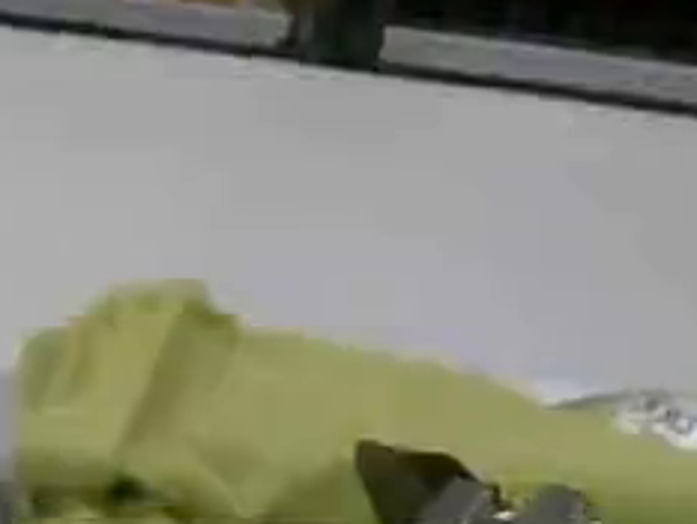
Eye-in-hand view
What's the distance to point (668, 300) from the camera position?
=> Approx. 43 centimetres.
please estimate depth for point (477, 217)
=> Approx. 46 centimetres.
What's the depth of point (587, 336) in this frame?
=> Approx. 38 centimetres.
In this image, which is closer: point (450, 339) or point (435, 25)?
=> Point (450, 339).
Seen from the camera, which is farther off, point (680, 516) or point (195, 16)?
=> Point (195, 16).
